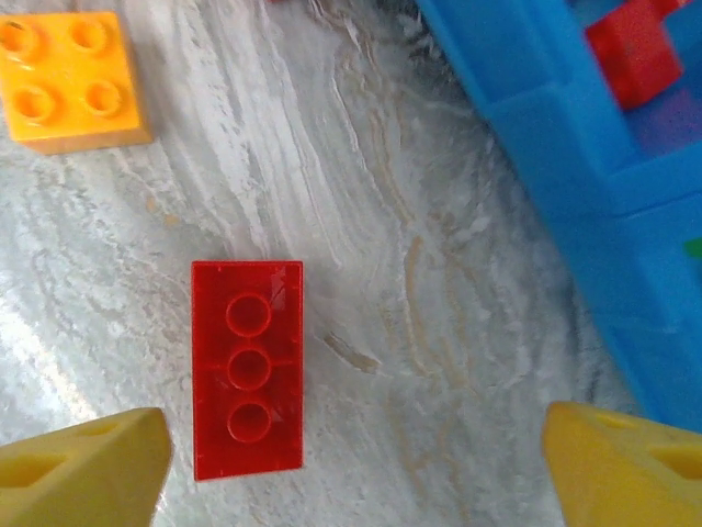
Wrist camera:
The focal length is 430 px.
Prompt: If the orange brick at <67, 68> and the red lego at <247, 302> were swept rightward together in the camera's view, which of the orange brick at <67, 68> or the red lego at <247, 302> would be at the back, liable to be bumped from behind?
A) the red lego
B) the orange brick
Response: B

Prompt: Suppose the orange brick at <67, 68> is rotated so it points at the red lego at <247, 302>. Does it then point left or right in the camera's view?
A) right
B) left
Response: A

